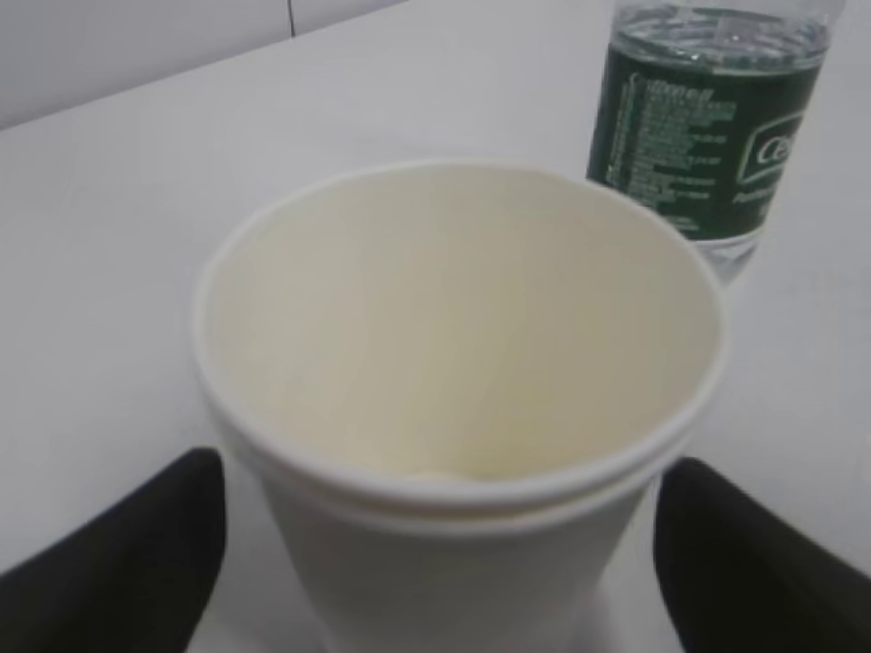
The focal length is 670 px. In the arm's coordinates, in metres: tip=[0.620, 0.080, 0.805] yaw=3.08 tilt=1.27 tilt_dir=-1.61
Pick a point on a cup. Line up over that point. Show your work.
Cup: at (456, 342)
Spot straight below the gripper: (453, 595)
Offset right in the image: about 0.002 m
Offset up in the image: about 0.026 m
Image right, in the arm's axes = (cos(yaw), sin(yaw)) = (cos(3.08), sin(3.08)) = (-0.998, 0.062)
Image up, in the arm's axes = (-sin(yaw), cos(yaw)) = (-0.062, -0.998)
Move = offset right * image right + offset up * image up = 0.002 * (-0.998, 0.062) + 0.026 * (-0.062, -0.998) = (-0.004, -0.026) m
Goal = tip + move = (0.620, 0.080) + (-0.004, -0.026) = (0.616, 0.054) m
Distance to move = sqrt((-0.004)^2 + (-0.026)^2) = 0.026 m
Lined up already (within 0.02 m)? 0.026 >= 0.02, so no
